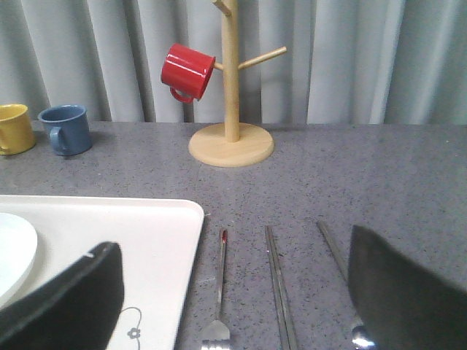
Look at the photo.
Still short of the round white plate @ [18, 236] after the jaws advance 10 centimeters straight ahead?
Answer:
Yes.
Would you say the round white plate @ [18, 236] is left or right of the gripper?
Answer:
Left, that's it.
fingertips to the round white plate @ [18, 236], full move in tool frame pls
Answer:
The gripper should go 25.5 centimeters to the left, 15.6 centimeters down and 27.1 centimeters forward.
